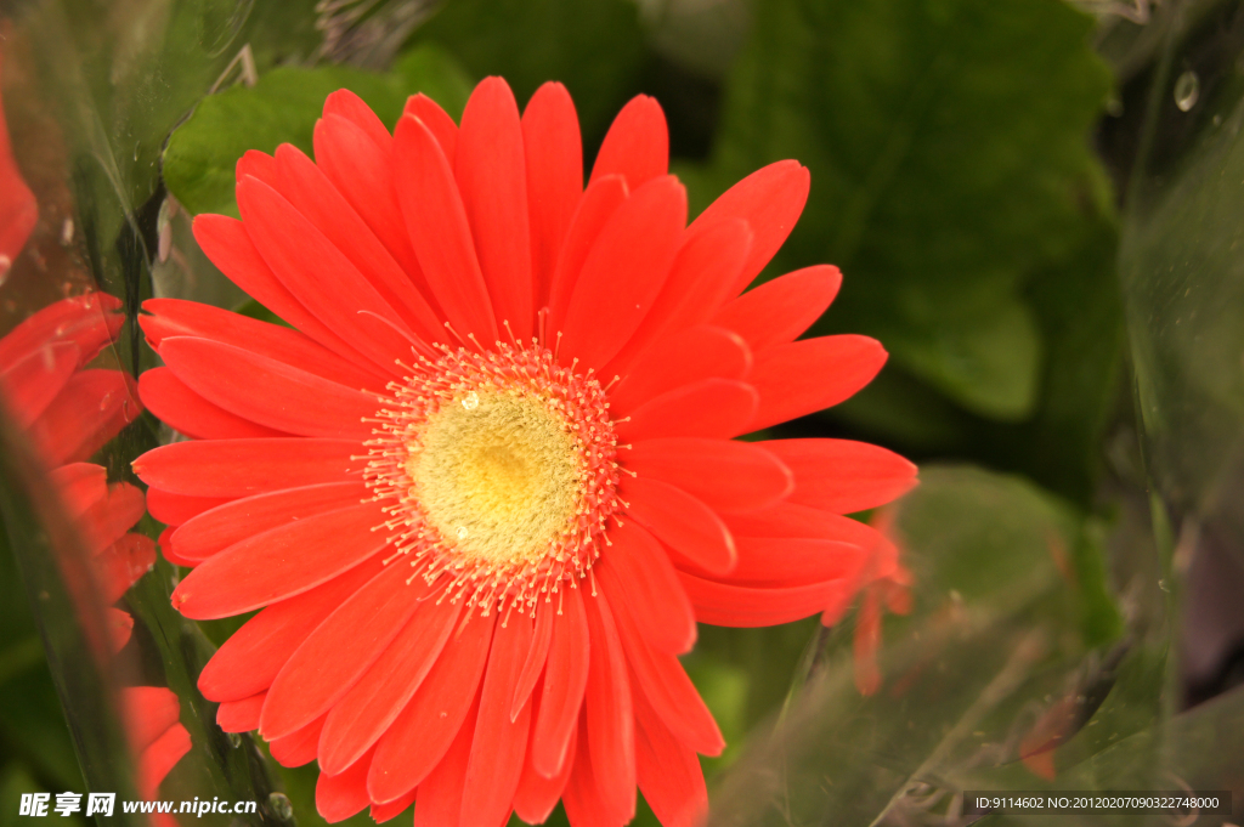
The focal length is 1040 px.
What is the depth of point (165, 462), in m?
0.101
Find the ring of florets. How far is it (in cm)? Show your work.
Location: (497, 473)
Edge pixels: (462, 349), (531, 610)
Apparent span = √((531 − 462)² + (610 − 349)²) = 270 px
Physical span ≈ 3.2 cm
Depth = focal length × physical span / apparent span = 1040 × 3.2 / 270 = 12.3 cm
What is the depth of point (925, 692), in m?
0.089
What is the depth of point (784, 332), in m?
0.094
